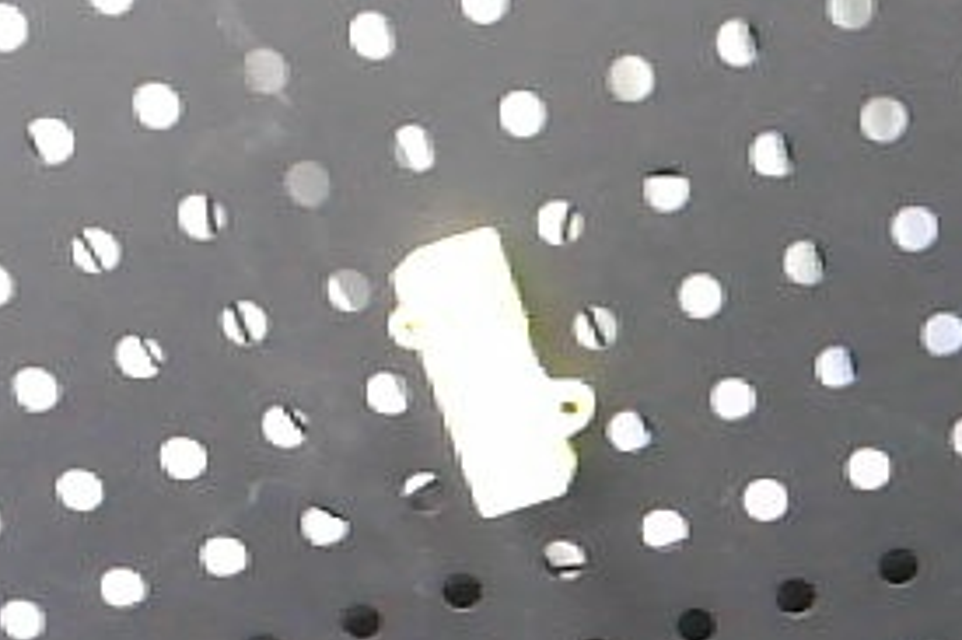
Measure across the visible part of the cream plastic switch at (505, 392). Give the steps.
Physical span ≈ 3.8 cm
Edges: (434, 244), (557, 499)
Span in the image = √((557 - 434)² + (499 - 244)²) = 283 px
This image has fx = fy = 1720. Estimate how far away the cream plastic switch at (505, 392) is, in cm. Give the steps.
Depth = focal length · physical span / span in the image = 1720 · 3.8 / 283 = 23.1 cm
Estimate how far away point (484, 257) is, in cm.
23.7
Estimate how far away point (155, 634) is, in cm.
25.5
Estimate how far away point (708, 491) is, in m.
0.251
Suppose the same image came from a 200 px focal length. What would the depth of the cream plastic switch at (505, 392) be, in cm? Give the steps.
Depth = focal length · physical span / span in the image = 200 · 3.8 / 283 = 2.7 cm
